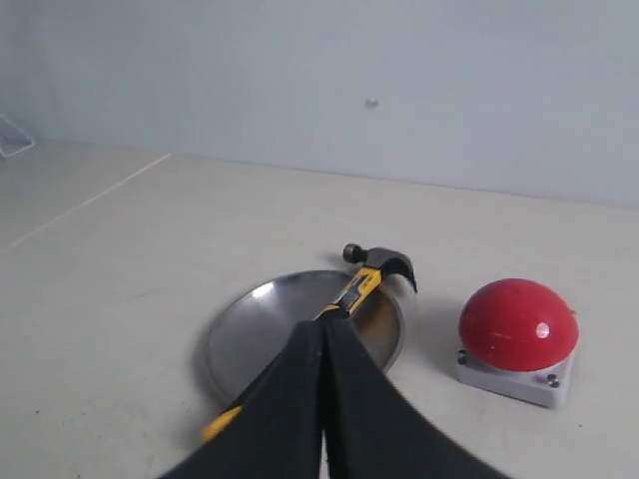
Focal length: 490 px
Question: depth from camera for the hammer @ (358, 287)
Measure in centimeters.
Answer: 52.9 centimeters

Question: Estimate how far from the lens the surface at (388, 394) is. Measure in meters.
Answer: 0.083 meters

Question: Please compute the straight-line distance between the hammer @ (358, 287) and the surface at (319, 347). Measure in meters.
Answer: 0.434 meters

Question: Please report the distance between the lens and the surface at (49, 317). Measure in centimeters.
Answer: 63.2 centimeters

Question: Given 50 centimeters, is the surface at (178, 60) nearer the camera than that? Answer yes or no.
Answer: No

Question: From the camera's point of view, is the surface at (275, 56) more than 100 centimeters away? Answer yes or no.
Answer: No

